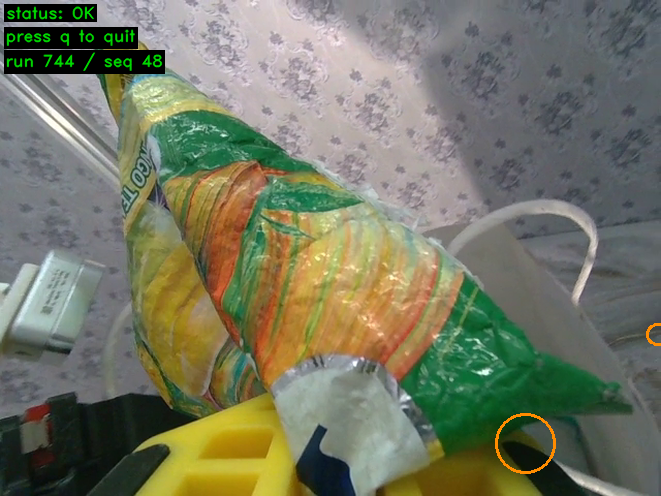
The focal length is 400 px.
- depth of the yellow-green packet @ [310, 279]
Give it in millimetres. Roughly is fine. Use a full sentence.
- The photo places the yellow-green packet @ [310, 279] at a depth of 65 millimeters.
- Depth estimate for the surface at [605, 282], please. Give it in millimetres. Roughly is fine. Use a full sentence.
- From where the picture was taken, the surface at [605, 282] is about 436 millimeters away.
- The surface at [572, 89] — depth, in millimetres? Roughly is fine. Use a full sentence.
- Looking through the camera, the surface at [572, 89] is about 377 millimeters away.
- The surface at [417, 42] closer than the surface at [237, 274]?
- no
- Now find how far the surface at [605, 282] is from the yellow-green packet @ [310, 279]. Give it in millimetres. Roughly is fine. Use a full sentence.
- The distance from the yellow-green packet @ [310, 279] to the surface at [605, 282] is 479 millimeters.
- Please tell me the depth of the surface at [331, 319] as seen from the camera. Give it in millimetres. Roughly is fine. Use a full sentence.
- In this image, the depth of the surface at [331, 319] is roughly 62 millimeters.
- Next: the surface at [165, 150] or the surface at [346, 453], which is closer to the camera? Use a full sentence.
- In this photo, of the surface at [165, 150] and the surface at [346, 453], the one closer to the camera is the surface at [346, 453].
